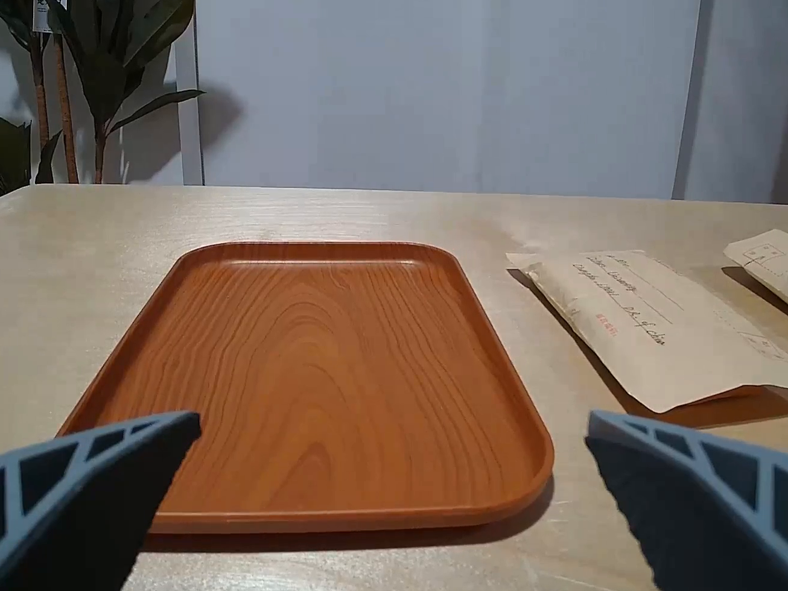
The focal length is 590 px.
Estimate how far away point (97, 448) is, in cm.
8.4
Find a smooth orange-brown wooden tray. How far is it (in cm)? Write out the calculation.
Pixel: (346, 373)
Edges: (86, 389), (522, 384)
Apparent size = sqrt((522 - 86)^2 + (389 - 384)^2) = 436 px
Physical size ≈ 17.2 cm
Depth = focal length * physical size / apparent size = 590 * 17.2 / 436 = 23.3 cm
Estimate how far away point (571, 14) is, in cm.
143.5
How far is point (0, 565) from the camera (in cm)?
6.0
